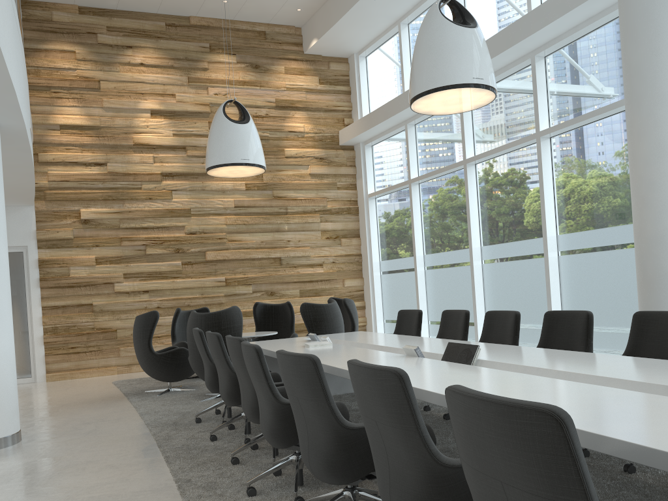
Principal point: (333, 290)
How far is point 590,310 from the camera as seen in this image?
7.35 m

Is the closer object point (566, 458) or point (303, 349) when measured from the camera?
point (566, 458)

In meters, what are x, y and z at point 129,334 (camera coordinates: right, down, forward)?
(-3.76, 0.80, 10.63)

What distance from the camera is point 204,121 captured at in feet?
36.6

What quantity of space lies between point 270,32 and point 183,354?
7.26 m

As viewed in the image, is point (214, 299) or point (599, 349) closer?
point (599, 349)

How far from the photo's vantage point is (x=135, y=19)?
35.3ft

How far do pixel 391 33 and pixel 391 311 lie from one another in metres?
5.37

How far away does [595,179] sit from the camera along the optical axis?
23.5 ft

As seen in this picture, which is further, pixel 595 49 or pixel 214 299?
pixel 214 299

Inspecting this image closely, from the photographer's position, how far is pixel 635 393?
2.46 m

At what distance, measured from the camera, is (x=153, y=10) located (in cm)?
1078

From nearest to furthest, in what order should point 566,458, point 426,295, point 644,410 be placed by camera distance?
point 566,458
point 644,410
point 426,295

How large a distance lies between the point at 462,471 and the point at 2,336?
4.96 metres

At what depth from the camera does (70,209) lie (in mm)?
10323

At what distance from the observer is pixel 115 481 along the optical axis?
13.7 ft

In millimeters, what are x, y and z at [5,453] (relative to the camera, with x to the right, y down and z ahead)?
(-2945, 1463, 5187)

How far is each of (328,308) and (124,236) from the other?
16.7ft

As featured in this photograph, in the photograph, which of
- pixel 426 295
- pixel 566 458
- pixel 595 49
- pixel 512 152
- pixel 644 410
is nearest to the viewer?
pixel 566 458

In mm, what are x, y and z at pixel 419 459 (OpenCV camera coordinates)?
(306, 608, 2081)

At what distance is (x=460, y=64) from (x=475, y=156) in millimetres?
3663

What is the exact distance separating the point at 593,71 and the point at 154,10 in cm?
792

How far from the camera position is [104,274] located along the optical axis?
10.5m
